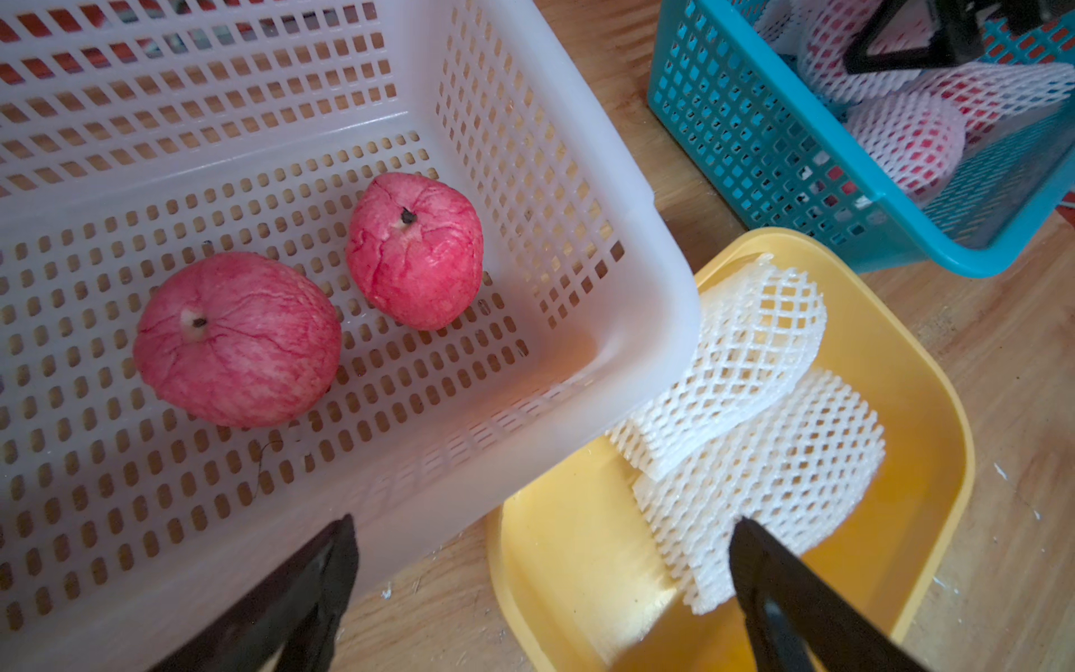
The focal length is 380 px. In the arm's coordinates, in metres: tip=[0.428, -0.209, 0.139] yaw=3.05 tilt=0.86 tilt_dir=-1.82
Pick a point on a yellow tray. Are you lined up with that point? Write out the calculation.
Yellow tray: pixel (591, 603)
Going straight down, the gripper lands at: (505, 509)
Offset right in the image ≈ 0.046 m
Offset up in the image ≈ -0.042 m
Image right, in the arm's axes = (cos(yaw), sin(yaw)) = (cos(3.05), sin(3.05)) = (-0.996, 0.091)
Image up, in the arm's axes = (-sin(yaw), cos(yaw)) = (-0.091, -0.996)
Move = offset right · image right + offset up · image up = 0.046 · (-0.996, 0.091) + (-0.042) · (-0.091, -0.996) = (-0.042, 0.046) m
Target = tip + move = (0.428, -0.209) + (-0.042, 0.046) = (0.386, -0.163) m
Length of the move = √((-0.042)² + 0.046²) = 0.062 m
Lined up (within 0.02 m)? 0.062 ≥ 0.02, so no
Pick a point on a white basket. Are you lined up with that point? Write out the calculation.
White basket: pixel (188, 152)
Going straight down, the gripper lands at: (505, 509)
Offset right in the image ≈ -0.190 m
Offset up in the image ≈ 0.176 m
Image right, in the arm's axes = (cos(yaw), sin(yaw)) = (cos(3.05), sin(3.05)) = (-0.996, 0.091)
Image up, in the arm's axes = (-sin(yaw), cos(yaw)) = (-0.091, -0.996)
Move = offset right · image right + offset up · image up = -0.190 · (-0.996, 0.091) + 0.176 · (-0.091, -0.996) = (0.173, -0.193) m
Target = tip + move = (0.428, -0.209) + (0.173, -0.193) = (0.601, -0.402) m
Length of the move = √(0.173² + (-0.193)²) = 0.259 m
Lined up (within 0.02 m)? 0.259 ≥ 0.02, so no
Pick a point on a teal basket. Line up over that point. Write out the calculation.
Teal basket: pixel (759, 134)
Going straight down, the gripper lands at: (505, 509)
Offset right in the image ≈ 0.144 m
Offset up in the image ≈ 0.201 m
Image right, in the arm's axes = (cos(yaw), sin(yaw)) = (cos(3.05), sin(3.05)) = (-0.996, 0.091)
Image up, in the arm's axes = (-sin(yaw), cos(yaw)) = (-0.091, -0.996)
Move = offset right · image right + offset up · image up = 0.144 · (-0.996, 0.091) + 0.201 · (-0.091, -0.996) = (-0.162, -0.187) m
Target = tip + move = (0.428, -0.209) + (-0.162, -0.187) = (0.266, -0.396) m
Length of the move = √((-0.162)² + (-0.187)²) = 0.247 m
Already lined up (within 0.02 m)? 0.247 ≥ 0.02, so no
